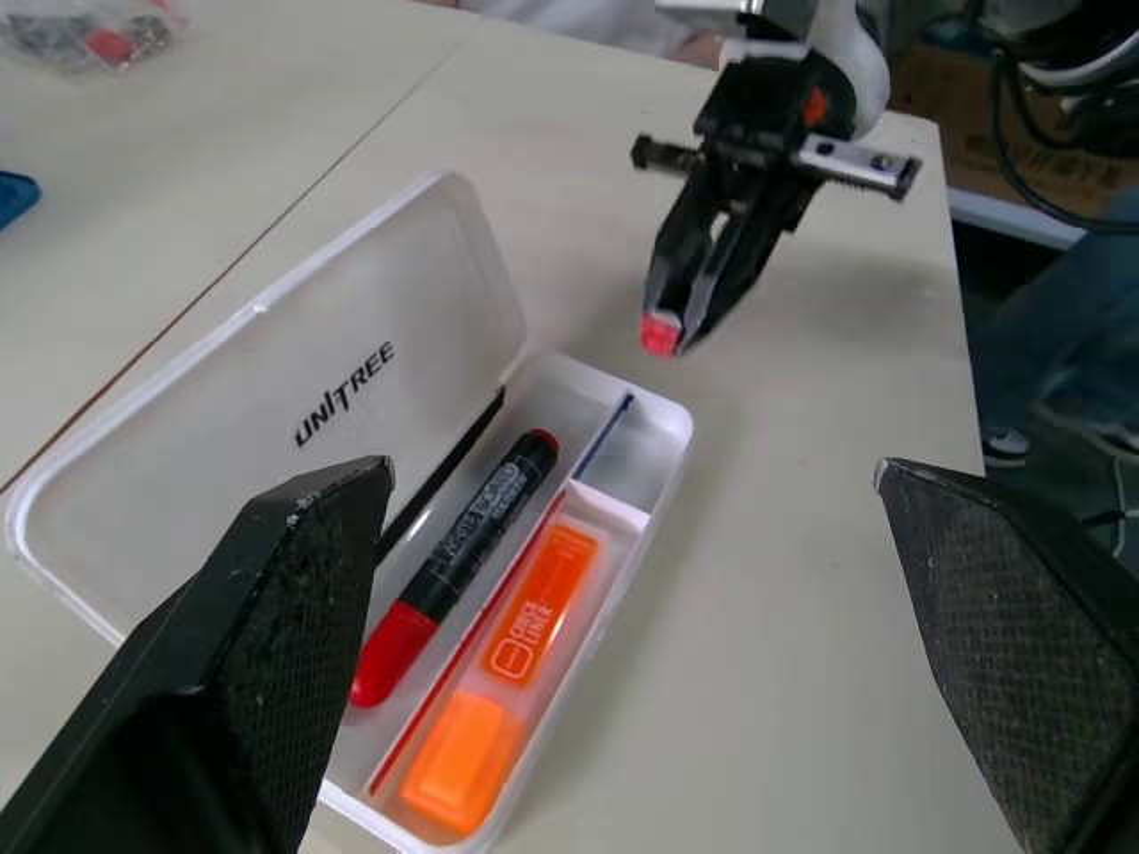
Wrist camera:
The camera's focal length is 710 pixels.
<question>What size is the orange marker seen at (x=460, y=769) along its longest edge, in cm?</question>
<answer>around 11.0 cm</answer>
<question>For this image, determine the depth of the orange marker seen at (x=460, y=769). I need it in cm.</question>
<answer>around 21.0 cm</answer>
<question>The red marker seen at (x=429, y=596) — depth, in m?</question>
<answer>around 0.240 m</answer>
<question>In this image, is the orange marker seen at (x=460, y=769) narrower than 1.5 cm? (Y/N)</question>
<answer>N</answer>
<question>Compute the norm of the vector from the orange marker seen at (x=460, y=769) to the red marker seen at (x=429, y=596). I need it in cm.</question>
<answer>around 5.6 cm</answer>
